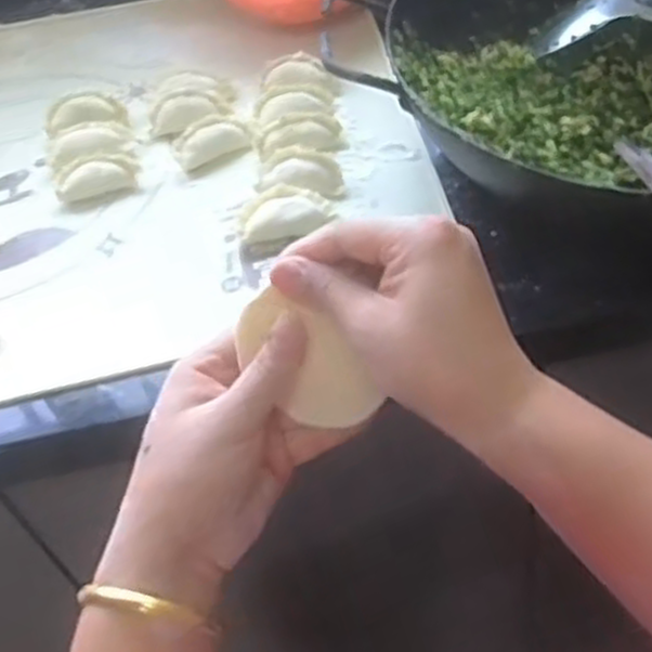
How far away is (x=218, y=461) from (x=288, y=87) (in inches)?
15.51

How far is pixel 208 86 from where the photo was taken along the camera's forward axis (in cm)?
66.3

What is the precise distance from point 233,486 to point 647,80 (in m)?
0.428

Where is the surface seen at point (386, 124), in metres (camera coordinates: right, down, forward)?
(0.047, -0.156, 0.621)

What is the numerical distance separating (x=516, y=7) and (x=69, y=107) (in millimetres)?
364

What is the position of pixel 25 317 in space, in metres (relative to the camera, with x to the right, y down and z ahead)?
(-0.187, -0.010, 0.563)

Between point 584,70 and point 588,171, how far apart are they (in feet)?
0.347

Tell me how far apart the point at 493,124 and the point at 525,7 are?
16.9 centimetres

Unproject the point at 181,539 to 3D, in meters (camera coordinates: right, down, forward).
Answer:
(-0.053, 0.078, 0.344)

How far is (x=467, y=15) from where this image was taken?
0.634 metres

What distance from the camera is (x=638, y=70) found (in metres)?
0.580

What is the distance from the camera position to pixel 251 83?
2.233 feet

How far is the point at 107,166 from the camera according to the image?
619 millimetres

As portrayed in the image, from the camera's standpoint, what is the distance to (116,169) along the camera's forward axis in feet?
2.032

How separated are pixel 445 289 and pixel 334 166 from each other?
0.291 m

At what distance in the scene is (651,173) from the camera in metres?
0.417

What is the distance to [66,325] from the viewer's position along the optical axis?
1.837ft

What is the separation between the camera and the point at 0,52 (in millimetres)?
791
